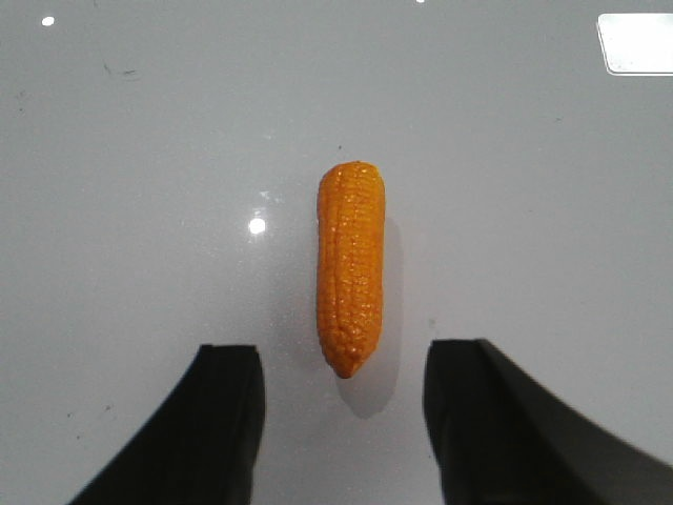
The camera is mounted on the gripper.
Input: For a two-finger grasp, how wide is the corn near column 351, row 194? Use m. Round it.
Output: 0.04 m.
